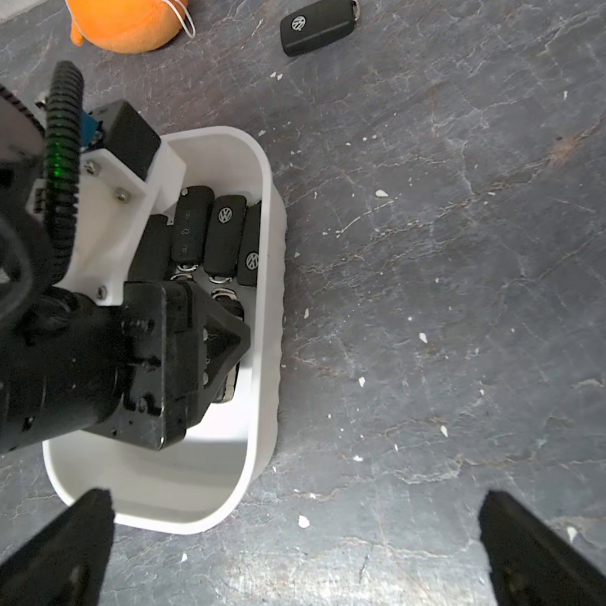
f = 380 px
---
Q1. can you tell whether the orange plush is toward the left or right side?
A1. left

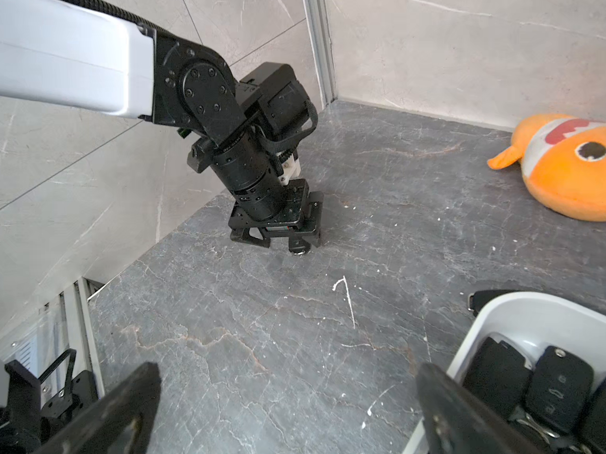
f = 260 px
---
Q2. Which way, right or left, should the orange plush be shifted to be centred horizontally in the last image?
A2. left

